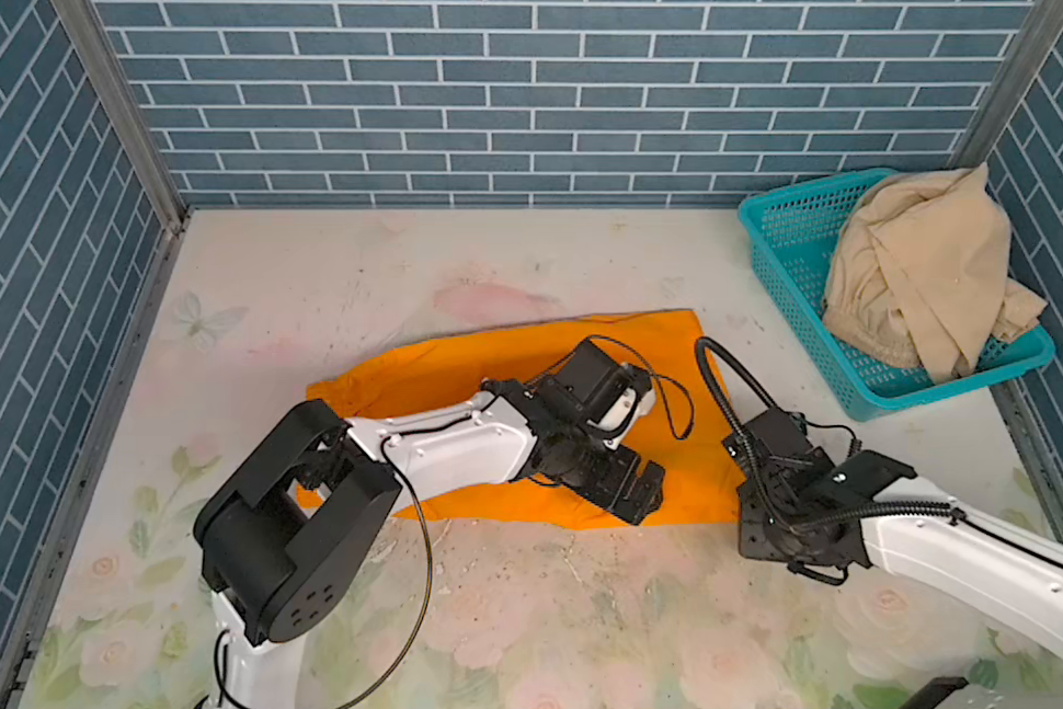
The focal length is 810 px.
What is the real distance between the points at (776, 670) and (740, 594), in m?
0.08
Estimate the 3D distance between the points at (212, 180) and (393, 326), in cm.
40.4
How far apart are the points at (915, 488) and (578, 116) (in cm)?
70.9
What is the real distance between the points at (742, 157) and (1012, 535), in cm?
76.9
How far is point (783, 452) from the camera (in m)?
0.69
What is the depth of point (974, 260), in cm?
98.0
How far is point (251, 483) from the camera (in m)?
0.52
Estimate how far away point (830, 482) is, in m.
0.64
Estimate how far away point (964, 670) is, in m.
0.82
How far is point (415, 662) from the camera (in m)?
0.83
